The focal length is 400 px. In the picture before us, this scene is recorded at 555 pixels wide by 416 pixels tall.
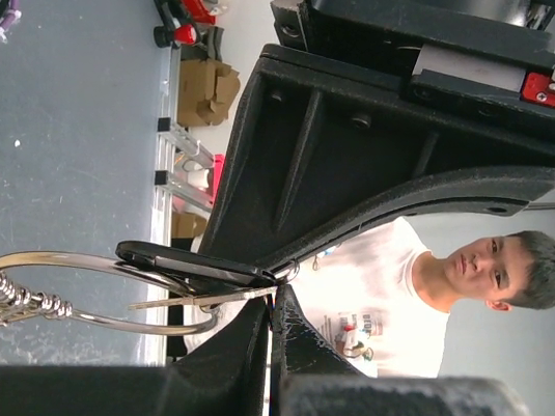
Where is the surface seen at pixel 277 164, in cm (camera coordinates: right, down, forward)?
(0.0, -1.5, 13.7)

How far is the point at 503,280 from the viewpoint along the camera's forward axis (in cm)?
85.6

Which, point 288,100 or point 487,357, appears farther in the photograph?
point 487,357

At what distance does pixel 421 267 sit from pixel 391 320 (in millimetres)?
158

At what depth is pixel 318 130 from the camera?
0.133 m

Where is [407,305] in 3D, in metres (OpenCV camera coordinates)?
(0.333, 0.250, 1.009)

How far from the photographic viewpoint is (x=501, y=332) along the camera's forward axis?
2538 mm

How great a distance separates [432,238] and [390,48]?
2894 mm

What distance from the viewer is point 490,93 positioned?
108 mm

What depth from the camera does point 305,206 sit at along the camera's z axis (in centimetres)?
13.3

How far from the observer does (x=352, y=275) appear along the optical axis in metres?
1.062

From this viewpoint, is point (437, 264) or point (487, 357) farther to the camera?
point (487, 357)

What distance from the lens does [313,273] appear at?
1077 mm

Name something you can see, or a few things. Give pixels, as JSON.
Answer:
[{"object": "flat key blade", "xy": [194, 301]}, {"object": "thin silvery keyring", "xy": [116, 324]}]

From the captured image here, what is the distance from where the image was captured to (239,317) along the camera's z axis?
0.347ft

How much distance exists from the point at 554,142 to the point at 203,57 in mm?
2806

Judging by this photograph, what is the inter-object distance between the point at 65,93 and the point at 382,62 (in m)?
0.561

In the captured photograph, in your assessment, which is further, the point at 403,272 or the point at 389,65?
the point at 403,272
